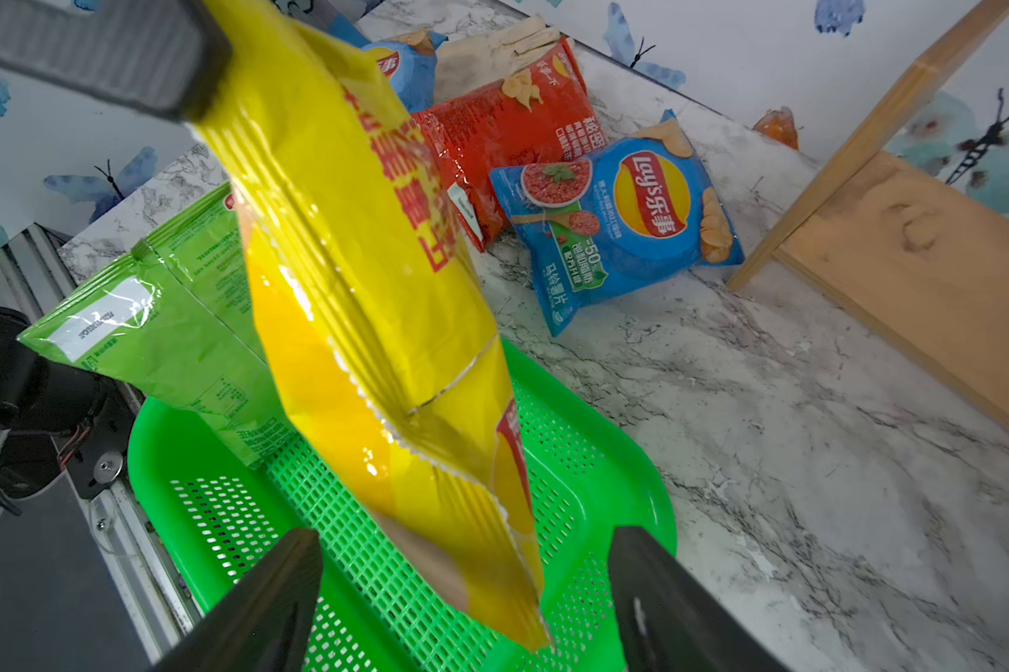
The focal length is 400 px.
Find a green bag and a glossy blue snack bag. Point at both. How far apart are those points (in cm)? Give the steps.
Green bag: at (155, 324), depth ≈ 25.5 cm
Glossy blue snack bag: at (620, 217), depth ≈ 37.5 cm
Offset across the image ≈ 35.9 cm
Depth offset = 37.5 − 25.5 = 12.0 cm
Distance = √(offset across the image² + depth offset²) = √(35.9² + 12.0²) = 37.9 cm
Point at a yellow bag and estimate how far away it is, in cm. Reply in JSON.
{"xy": [326, 237], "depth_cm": 6.3}
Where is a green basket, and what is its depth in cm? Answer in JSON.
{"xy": [389, 634], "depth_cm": 32.6}
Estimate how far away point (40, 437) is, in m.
0.411
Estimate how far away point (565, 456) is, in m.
0.334
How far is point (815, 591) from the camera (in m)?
0.308
